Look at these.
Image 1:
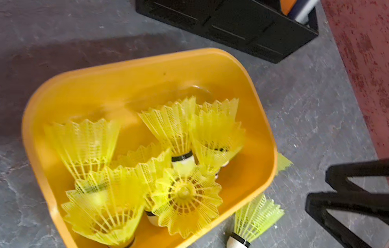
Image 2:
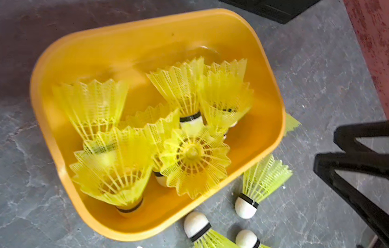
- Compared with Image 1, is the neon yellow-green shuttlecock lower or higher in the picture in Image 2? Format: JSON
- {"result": "higher"}
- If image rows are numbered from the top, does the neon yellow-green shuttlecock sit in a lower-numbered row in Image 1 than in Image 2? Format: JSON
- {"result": "no"}
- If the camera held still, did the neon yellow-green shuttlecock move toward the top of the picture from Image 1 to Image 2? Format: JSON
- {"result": "yes"}
